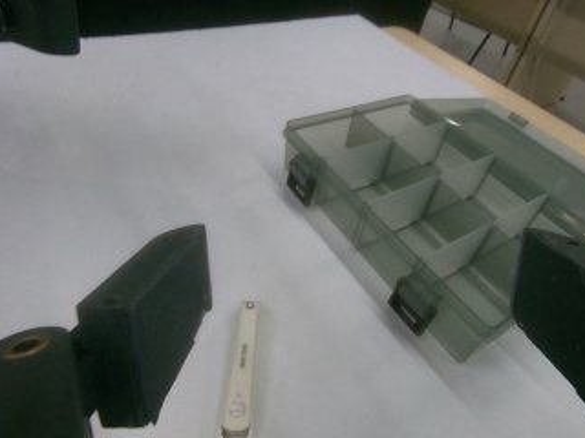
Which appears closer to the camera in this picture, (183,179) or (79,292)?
(79,292)

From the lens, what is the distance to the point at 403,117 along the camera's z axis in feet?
1.139

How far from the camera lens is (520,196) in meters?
0.282

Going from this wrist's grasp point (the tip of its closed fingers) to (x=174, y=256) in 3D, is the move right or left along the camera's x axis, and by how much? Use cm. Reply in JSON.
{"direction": "left", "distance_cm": 4.1}

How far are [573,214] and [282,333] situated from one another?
8.15 inches

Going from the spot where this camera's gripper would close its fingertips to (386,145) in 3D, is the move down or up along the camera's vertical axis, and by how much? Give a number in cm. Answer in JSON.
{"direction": "up", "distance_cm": 6.0}

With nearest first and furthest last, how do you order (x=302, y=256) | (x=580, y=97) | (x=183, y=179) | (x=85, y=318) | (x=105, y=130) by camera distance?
1. (x=85, y=318)
2. (x=302, y=256)
3. (x=183, y=179)
4. (x=105, y=130)
5. (x=580, y=97)

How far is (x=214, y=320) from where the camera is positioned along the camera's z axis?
0.220 m

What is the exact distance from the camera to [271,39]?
488 millimetres

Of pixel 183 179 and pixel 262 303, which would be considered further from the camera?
pixel 183 179

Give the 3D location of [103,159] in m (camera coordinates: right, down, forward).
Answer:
(-0.138, -0.044, 0.303)

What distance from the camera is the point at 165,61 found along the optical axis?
421mm

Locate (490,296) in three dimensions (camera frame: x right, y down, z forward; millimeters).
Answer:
(127, 50, 245)

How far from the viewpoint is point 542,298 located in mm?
81

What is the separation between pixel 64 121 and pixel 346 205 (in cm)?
23.9

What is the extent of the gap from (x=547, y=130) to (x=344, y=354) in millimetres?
408

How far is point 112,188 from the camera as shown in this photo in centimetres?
28.3

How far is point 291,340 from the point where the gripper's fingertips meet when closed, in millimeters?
121

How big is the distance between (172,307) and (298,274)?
0.171 m

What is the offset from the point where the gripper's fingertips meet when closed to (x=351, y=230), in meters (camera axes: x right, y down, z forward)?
(0.021, 0.001, 0.147)

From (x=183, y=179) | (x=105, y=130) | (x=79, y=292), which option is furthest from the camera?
(x=105, y=130)

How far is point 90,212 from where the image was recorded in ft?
0.873

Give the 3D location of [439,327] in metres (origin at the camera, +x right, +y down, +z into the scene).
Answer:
(0.080, 0.059, 0.210)

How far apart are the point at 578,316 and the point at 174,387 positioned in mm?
175

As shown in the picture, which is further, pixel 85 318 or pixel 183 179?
pixel 183 179

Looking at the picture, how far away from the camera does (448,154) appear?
0.324 m

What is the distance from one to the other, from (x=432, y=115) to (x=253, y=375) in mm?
253
